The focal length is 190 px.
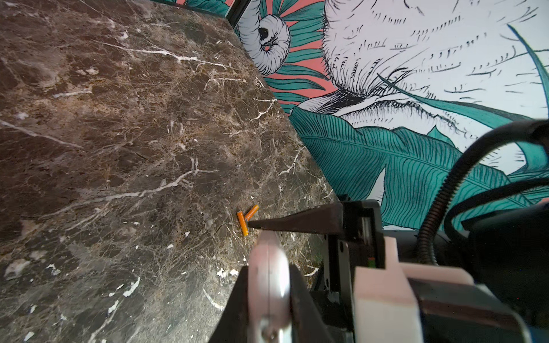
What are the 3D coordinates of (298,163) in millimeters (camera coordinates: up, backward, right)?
(5, -582, 93)

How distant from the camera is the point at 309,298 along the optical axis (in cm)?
7.1

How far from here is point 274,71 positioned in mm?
691

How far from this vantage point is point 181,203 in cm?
31.2

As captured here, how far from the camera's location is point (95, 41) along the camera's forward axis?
0.32m

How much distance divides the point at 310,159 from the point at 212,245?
421 millimetres

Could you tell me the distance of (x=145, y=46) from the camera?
1.257 feet

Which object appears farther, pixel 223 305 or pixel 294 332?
pixel 223 305

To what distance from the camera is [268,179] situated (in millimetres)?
468

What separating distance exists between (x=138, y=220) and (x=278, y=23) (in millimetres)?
653

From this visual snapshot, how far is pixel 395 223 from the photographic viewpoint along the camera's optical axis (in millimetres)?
657

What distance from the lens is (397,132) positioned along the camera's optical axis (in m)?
0.56

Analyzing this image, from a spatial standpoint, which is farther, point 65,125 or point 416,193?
point 416,193

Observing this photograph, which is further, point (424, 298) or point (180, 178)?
point (180, 178)

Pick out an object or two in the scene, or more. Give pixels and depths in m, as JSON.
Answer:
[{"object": "table", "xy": [119, 133], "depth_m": 0.290}]

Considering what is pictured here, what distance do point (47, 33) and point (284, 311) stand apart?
1.468 feet

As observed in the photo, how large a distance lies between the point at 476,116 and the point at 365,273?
617mm

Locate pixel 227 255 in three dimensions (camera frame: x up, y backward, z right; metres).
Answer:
(-0.143, -0.328, -0.069)
